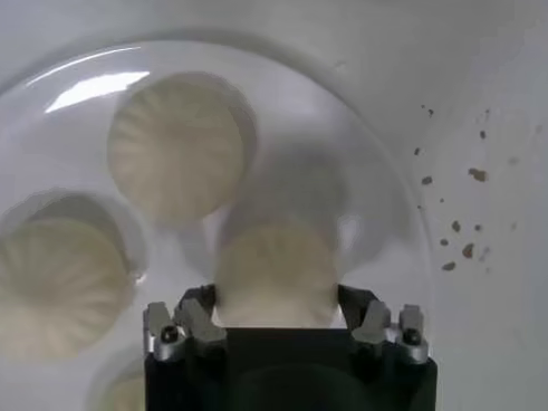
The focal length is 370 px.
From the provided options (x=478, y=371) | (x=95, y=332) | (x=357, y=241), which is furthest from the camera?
(x=478, y=371)

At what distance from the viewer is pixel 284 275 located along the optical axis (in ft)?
0.726

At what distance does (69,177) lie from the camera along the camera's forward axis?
8.61 inches

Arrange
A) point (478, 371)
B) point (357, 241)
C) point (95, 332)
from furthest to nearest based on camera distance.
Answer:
point (478, 371)
point (357, 241)
point (95, 332)

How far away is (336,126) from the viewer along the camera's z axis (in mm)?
239

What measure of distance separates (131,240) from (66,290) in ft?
0.163

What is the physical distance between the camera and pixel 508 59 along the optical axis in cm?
27.7

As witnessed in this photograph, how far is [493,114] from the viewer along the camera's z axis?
27.5cm

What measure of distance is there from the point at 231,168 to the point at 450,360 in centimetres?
21.1

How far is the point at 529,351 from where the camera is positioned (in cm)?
28.1

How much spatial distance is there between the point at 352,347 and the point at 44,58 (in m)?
0.245

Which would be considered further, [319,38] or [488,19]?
[488,19]

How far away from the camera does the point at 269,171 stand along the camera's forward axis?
24.2 centimetres

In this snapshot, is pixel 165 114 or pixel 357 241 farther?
pixel 357 241

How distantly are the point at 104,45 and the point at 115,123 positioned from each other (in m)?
0.061

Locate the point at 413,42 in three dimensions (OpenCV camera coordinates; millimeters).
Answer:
(100, -116, 265)

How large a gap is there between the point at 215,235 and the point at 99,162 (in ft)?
0.280

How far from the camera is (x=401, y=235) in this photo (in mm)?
253

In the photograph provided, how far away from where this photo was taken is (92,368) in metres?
0.225

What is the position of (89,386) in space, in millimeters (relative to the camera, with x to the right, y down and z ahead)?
(-116, 114, 224)

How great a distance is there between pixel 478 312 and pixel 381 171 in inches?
5.16

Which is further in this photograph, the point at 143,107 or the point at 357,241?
the point at 357,241

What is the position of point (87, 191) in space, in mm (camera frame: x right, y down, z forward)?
(-116, -9, 222)
